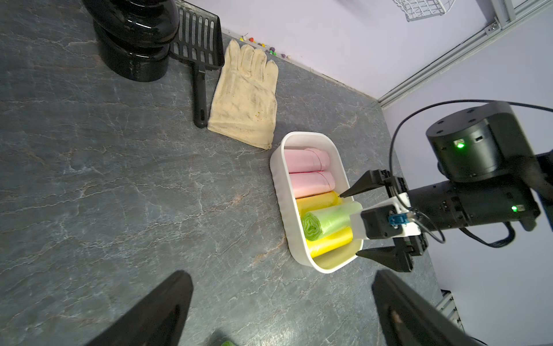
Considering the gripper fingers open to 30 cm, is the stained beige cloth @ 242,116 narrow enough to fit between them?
Yes.
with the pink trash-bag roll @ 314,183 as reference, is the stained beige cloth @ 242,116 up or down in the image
Up.
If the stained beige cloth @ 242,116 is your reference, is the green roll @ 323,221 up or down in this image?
Down.
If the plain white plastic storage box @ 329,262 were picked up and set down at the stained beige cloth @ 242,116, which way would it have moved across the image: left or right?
Left.
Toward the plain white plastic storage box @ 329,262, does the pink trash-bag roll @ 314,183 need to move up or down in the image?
Down.
